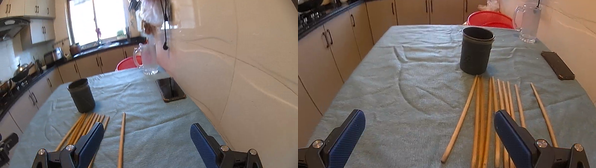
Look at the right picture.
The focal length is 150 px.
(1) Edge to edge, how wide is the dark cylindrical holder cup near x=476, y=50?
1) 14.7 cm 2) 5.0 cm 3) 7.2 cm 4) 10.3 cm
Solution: 3
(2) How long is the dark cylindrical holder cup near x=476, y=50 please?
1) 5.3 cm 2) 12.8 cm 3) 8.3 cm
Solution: 2
